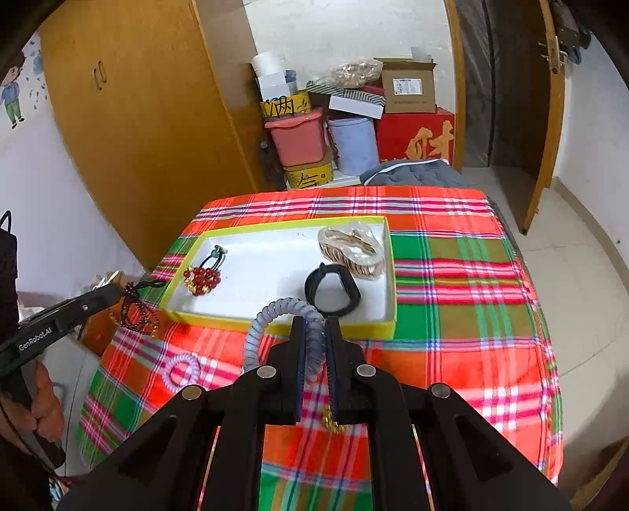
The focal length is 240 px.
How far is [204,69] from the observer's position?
17.94 inches

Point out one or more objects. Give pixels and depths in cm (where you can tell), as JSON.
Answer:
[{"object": "small gold trinket", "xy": [332, 423]}, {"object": "wooden wardrobe", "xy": [137, 118], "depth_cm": 52.6}, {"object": "grey-blue spiral hair tie", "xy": [262, 318]}, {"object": "plaid cloth", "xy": [452, 283], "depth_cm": 24.2}, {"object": "lilac spiral hair tie", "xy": [182, 372]}]

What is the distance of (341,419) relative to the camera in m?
0.066

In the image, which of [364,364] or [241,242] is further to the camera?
[241,242]

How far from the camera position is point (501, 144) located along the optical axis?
47.28 inches

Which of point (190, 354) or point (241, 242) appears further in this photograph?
point (241, 242)

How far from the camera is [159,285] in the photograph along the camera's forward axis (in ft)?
1.116

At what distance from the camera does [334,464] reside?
5.75 inches

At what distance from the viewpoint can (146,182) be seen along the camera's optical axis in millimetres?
718

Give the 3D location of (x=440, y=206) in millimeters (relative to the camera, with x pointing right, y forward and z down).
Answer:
(201, 337, -89)

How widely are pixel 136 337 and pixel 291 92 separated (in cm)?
95.3

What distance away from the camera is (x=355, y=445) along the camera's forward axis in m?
0.155

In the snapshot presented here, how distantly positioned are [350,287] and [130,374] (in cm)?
31.4

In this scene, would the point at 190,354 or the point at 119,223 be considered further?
the point at 119,223

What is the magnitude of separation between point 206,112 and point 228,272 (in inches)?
21.73

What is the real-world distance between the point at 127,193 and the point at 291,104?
75.3 cm

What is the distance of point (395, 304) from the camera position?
0.671ft

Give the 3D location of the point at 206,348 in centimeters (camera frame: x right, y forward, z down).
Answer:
(-12.3, 24.9, 9.8)
